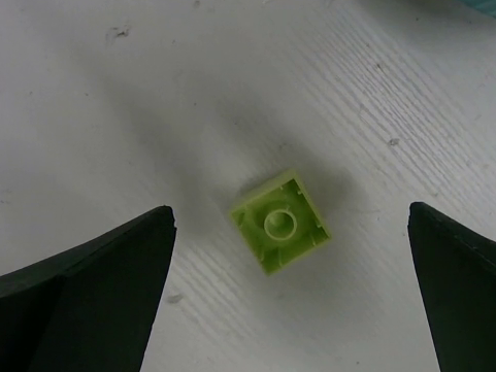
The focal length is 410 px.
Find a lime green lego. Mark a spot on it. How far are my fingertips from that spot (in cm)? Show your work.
Where the fingertips would meet: pixel (291, 213), depth: about 14.9 cm
Lime green lego: pixel (278, 222), depth: about 16.9 cm
Forward = object depth - fingertip depth = 16.9 - 14.9 = 2.0 cm
Right of the fingertips: about -0.6 cm
Down from the fingertips: about 0.6 cm
Distance = sqrt(forward^2 + right^2 + down^2) = sqrt(2.0^2 + (-0.6)^2 + 0.6^2) = 2.2 cm
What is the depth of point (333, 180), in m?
0.187
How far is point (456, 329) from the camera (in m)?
0.102
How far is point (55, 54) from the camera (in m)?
0.170
